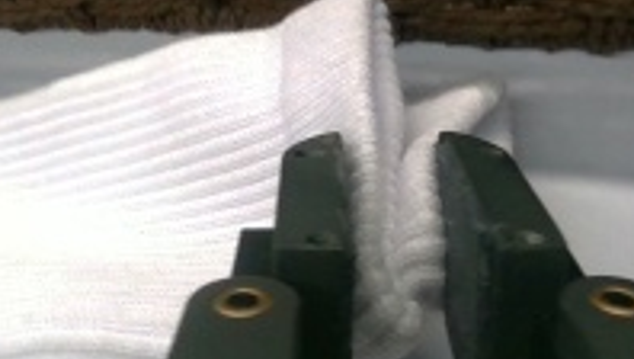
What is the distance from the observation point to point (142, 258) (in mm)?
136

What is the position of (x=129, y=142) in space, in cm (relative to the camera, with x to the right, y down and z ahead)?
(-4.0, -0.8, 14.9)

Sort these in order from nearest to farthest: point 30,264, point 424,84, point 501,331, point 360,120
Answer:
point 501,331 < point 360,120 < point 30,264 < point 424,84

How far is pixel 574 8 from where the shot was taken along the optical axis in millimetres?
149

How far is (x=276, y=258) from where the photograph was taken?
7.5 cm

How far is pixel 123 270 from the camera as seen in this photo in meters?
0.132

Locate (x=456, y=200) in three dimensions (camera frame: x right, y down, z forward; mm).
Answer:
(18, 3, 89)

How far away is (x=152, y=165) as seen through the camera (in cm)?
14.5

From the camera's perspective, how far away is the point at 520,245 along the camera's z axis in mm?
74

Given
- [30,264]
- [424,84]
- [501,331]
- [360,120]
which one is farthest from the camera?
[424,84]

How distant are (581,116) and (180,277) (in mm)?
90

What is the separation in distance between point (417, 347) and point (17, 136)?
4.21 inches

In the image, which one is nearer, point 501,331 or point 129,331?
point 501,331

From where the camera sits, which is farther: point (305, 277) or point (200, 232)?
point (200, 232)

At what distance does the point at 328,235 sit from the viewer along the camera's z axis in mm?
77

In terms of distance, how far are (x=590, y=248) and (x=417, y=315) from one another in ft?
0.170

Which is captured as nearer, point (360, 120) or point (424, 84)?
point (360, 120)

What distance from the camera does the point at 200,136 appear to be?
0.466ft

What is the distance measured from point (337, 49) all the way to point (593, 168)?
0.059 meters

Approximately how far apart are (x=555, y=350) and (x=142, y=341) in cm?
6.8

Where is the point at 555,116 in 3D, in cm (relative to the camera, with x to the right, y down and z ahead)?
(5.2, -1.4, 15.1)

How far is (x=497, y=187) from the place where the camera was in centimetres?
8.6
